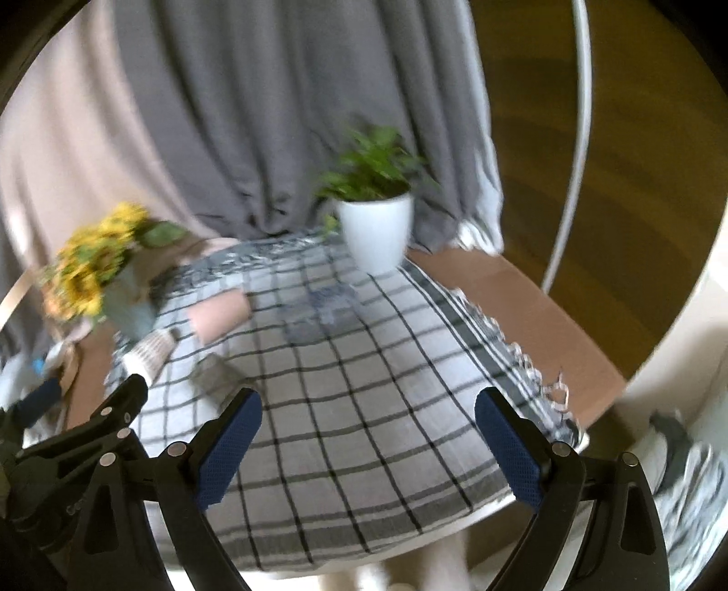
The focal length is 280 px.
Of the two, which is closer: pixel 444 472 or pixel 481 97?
pixel 444 472

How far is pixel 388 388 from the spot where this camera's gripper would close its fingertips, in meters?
0.240

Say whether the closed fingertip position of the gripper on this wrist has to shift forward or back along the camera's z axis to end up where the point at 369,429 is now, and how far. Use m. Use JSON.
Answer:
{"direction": "forward", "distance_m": 0.189}

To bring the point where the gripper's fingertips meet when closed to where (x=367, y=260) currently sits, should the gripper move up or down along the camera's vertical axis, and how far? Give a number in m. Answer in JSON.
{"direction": "up", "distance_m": 0.135}

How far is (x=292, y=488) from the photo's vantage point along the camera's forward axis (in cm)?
26.6

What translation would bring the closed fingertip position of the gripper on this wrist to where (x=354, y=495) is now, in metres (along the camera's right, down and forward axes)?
(-0.016, 0.164, 0.129)

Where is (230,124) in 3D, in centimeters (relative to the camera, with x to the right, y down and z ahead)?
(-26.6, -36.2, 40.3)

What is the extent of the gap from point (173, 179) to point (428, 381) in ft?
2.217

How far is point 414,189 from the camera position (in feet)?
1.838

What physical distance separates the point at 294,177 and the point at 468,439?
0.541 metres

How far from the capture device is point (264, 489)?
0.863ft

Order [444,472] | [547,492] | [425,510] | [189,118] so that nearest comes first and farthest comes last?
[547,492] < [425,510] < [444,472] < [189,118]

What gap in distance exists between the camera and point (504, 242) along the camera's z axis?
55.0cm

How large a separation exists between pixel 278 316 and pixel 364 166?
11.71 inches

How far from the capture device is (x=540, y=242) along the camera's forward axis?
17.76 inches

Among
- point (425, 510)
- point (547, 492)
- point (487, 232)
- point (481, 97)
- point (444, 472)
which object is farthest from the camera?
point (487, 232)

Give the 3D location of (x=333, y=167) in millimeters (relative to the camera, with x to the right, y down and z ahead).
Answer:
(-79, -333, 584)

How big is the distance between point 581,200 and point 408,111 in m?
0.355

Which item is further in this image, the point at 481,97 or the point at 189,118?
the point at 481,97

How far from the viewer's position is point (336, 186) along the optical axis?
1.400 ft

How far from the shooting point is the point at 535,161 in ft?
1.257

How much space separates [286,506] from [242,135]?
619 millimetres

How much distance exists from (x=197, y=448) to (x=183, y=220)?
66.2 centimetres

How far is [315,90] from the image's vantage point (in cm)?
43.4

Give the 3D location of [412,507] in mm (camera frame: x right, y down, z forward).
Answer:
(48, 208, 243)

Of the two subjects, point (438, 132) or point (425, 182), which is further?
point (425, 182)

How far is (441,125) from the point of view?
402mm
